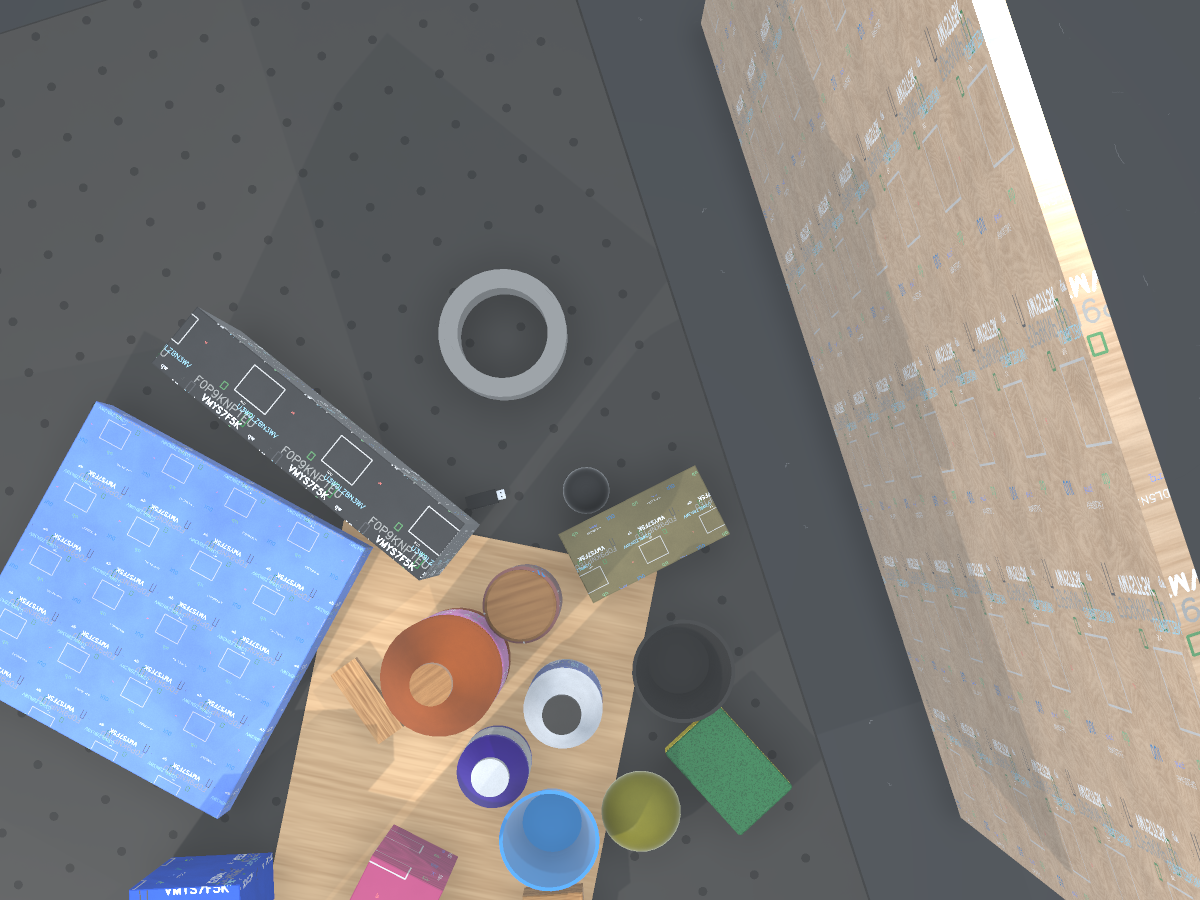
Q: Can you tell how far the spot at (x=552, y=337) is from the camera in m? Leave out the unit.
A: 1.77
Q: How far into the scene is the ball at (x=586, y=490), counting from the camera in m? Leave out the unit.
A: 1.77
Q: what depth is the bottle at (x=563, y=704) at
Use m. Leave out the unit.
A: 1.61
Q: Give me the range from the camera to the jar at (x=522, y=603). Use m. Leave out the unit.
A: 1.66
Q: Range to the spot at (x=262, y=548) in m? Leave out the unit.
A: 1.75
